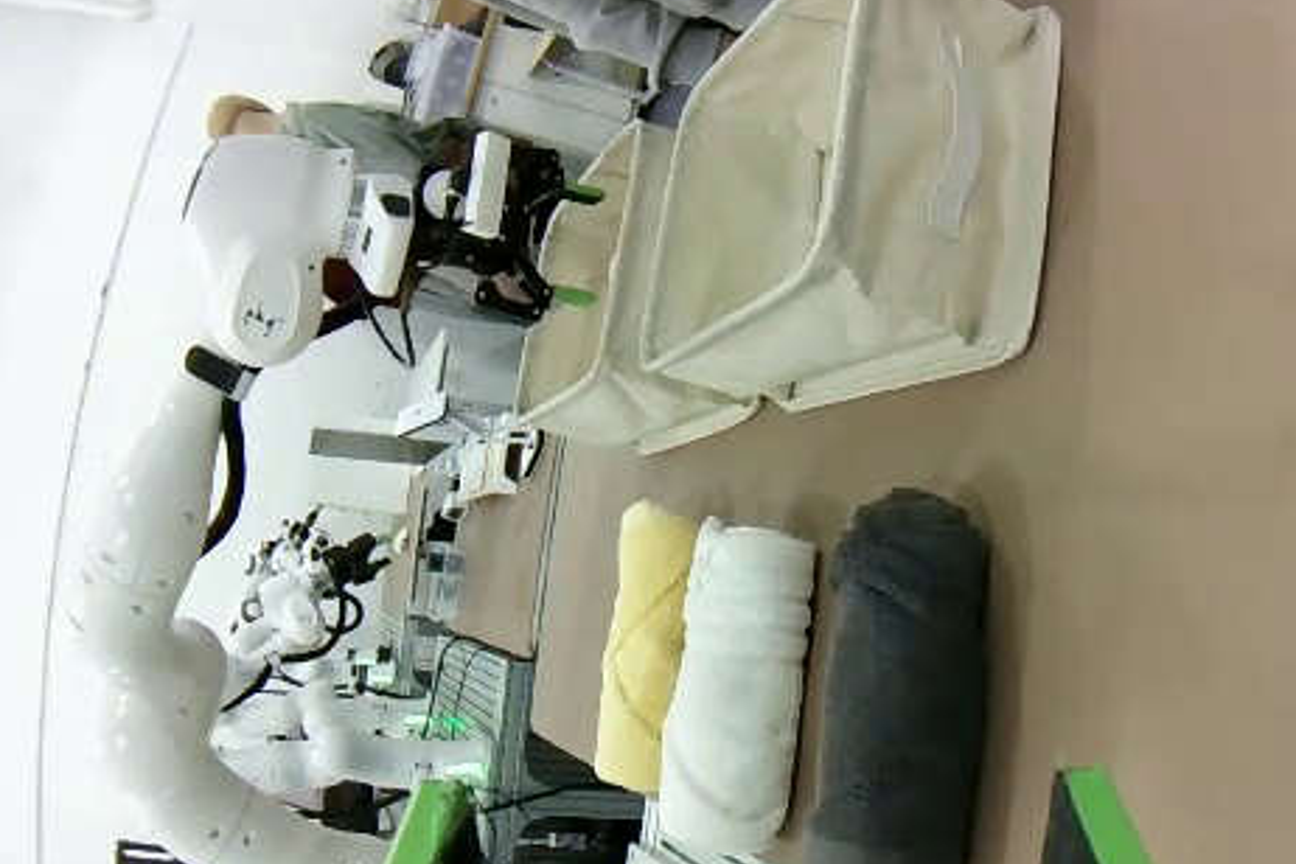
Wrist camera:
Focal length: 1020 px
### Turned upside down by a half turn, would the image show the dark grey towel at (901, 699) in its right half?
No

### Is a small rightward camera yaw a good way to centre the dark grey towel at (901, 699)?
Yes

